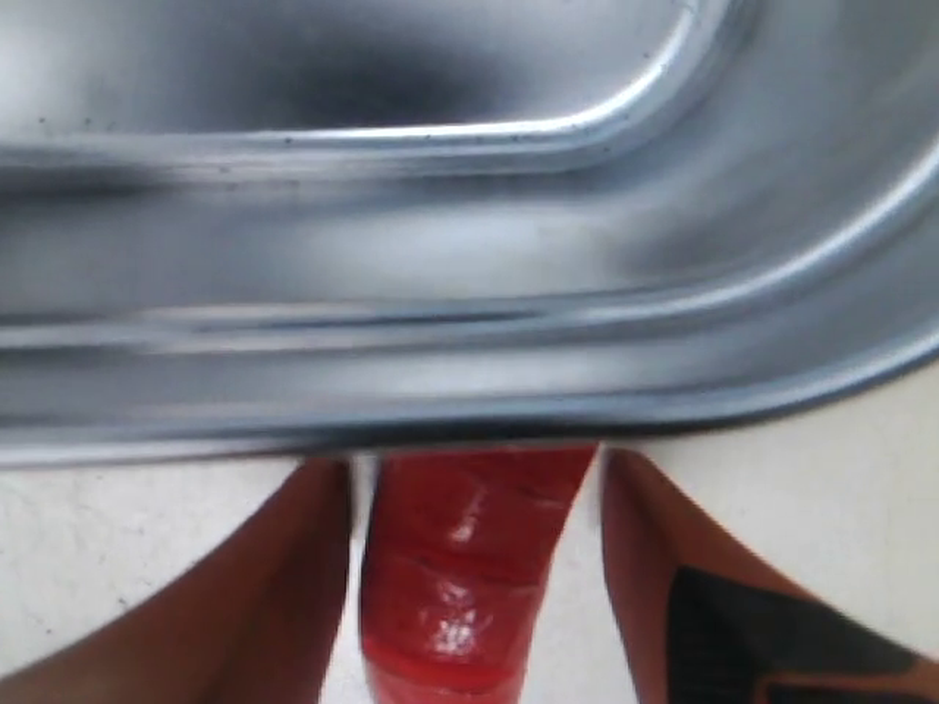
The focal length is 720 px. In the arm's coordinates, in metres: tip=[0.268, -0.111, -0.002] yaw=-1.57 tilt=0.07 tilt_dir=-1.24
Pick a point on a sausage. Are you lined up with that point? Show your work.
Sausage: pixel (467, 524)
Spot straight below the gripper: (477, 511)
Error right in the image ~ -0.003 m
Error up in the image ~ 0.016 m
Image right, in the arm's axes = (cos(yaw), sin(yaw)) = (cos(-1.57), sin(-1.57)) = (0.001, -1.000)
Image up, in the arm's axes = (-sin(yaw), cos(yaw)) = (1.000, 0.001)
Move = error right * image right + error up * image up = -0.003 * (0.001, -1.000) + 0.016 * (1.000, 0.001) = (0.016, 0.003) m
New position = tip + move = (0.268, -0.111) + (0.016, 0.003) = (0.284, -0.108) m
Length of the move = sqrt(0.016**2 + 0.003**2) = 0.016 m
Lined up (within 0.02 m)? 0.016 < 0.02, so yes
